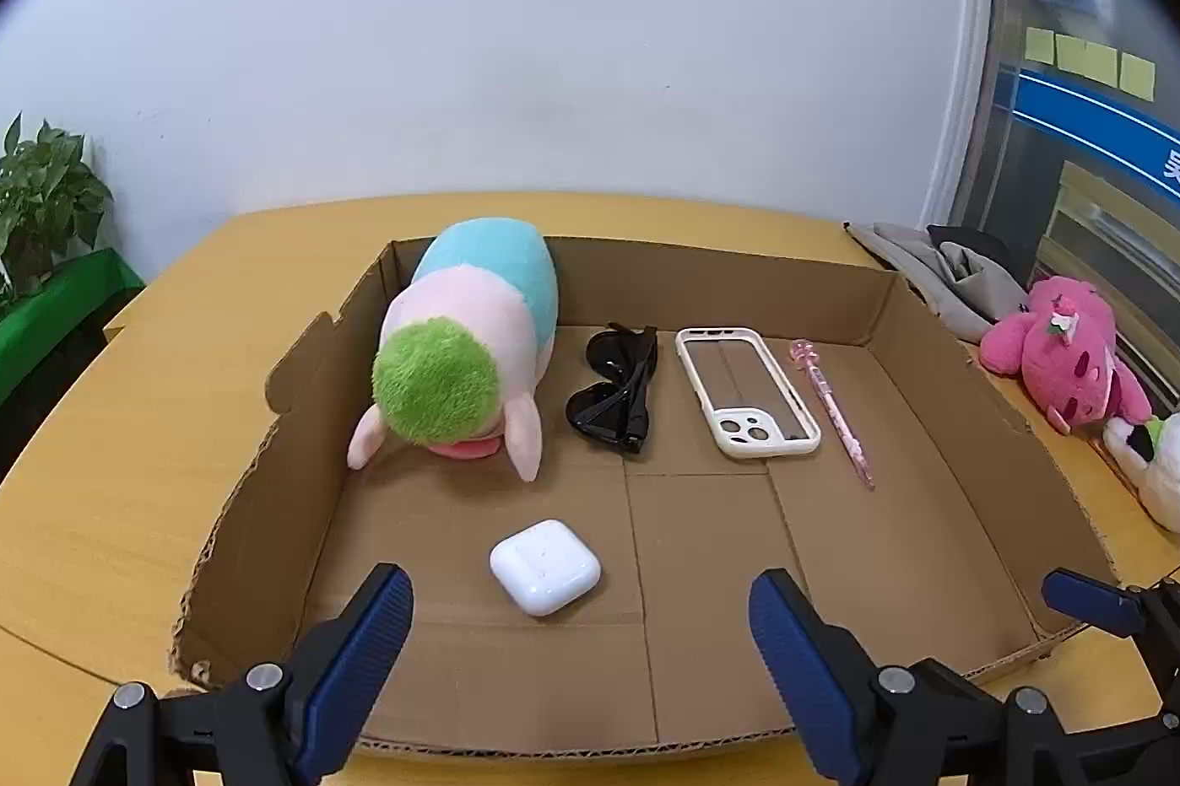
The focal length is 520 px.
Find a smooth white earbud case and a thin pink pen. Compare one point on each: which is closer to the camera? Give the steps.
Smooth white earbud case: pixel (541, 566), depth ≈ 22.9 cm
Thin pink pen: pixel (803, 352), depth ≈ 40.3 cm
Compare the depths: 22.9 < 40.3
Closer: smooth white earbud case
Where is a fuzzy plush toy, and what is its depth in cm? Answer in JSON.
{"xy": [466, 341], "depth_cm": 23.8}
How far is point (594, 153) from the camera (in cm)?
74.6
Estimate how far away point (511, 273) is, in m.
0.295
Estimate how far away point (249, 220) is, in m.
0.710
